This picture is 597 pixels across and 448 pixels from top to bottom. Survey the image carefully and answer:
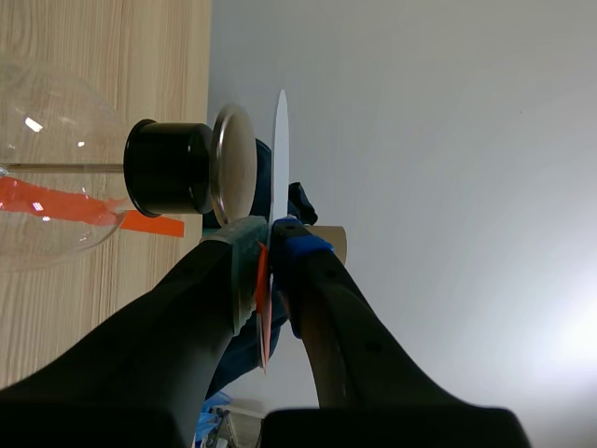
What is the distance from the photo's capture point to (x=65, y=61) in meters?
0.255

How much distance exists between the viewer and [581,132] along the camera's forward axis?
3.181 ft

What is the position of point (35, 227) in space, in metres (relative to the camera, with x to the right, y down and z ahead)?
(-0.169, 0.003, 0.227)

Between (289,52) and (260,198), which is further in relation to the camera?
(289,52)

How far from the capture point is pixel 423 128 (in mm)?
1009

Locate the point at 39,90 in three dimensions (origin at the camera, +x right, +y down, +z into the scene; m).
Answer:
(-0.171, -0.085, 0.232)

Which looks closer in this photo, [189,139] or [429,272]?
[189,139]

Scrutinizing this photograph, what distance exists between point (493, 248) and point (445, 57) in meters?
0.629

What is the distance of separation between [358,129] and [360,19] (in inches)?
10.81

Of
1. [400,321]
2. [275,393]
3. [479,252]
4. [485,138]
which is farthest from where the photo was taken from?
[275,393]

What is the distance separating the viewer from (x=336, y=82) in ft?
3.182

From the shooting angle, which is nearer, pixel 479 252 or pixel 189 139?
pixel 189 139

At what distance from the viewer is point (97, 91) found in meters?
0.288

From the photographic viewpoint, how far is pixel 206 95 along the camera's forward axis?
0.523m

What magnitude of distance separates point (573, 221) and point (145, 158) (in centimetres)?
131.2

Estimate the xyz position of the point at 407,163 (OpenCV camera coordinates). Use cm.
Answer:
(29.9, -17.0, 106.1)

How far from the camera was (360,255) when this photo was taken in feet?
4.104

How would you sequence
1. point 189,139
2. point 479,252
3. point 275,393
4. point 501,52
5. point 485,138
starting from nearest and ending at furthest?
point 189,139
point 501,52
point 485,138
point 479,252
point 275,393

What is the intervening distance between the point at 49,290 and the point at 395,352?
0.257 meters

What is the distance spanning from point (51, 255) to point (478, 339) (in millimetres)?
1560

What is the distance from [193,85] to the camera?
481 mm

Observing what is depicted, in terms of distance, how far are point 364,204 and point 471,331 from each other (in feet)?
2.424

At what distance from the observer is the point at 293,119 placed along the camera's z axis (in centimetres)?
102.6
